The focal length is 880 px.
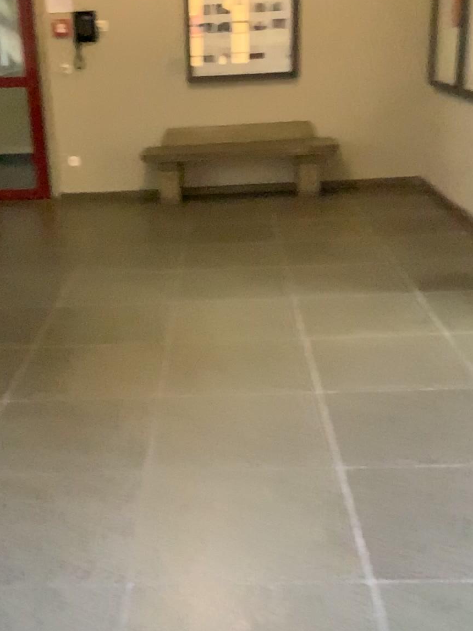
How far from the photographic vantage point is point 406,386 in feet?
12.4

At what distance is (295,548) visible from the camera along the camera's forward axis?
2.67 metres

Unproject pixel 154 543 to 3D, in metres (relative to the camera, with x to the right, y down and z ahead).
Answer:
(-0.25, 0.71, 2.71)

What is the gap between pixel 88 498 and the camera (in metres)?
2.97

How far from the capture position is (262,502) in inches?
115

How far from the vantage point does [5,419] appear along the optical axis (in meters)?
3.57

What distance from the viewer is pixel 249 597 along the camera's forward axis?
2.45 m

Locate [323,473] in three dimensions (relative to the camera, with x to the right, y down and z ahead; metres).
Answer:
(0.30, 0.55, 3.09)

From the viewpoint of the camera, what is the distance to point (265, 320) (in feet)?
15.2

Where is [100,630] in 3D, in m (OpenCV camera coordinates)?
(-0.36, 0.84, 2.32)

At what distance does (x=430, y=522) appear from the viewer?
278 centimetres

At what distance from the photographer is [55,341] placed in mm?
4402
